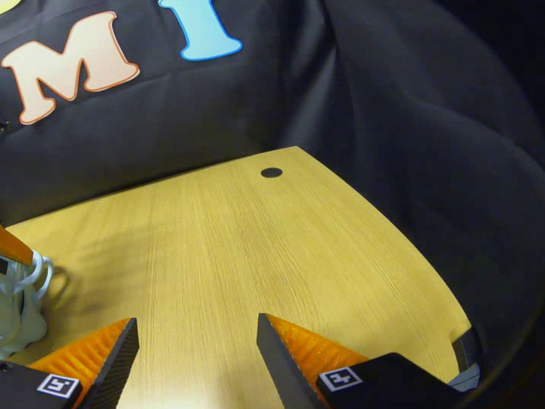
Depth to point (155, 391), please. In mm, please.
188
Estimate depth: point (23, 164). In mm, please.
436
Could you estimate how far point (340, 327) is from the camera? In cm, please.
26.9
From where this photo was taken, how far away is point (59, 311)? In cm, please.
27.4
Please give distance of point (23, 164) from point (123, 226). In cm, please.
44.1
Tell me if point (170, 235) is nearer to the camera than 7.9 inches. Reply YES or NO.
NO.
